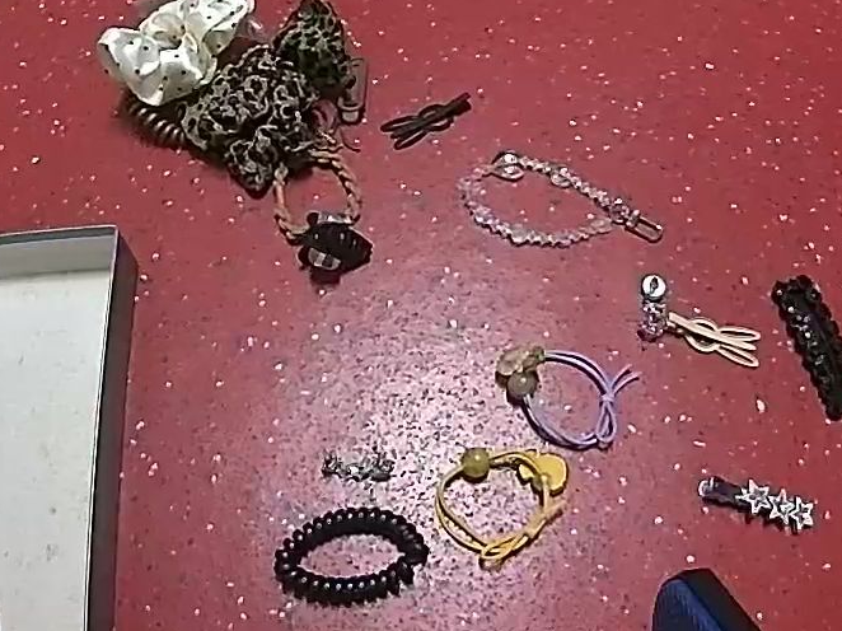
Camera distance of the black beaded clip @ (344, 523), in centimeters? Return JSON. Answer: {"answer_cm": 33.7}
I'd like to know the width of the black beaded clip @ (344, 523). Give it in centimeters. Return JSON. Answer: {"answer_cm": 4.3}
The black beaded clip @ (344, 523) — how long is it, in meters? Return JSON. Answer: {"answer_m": 0.065}
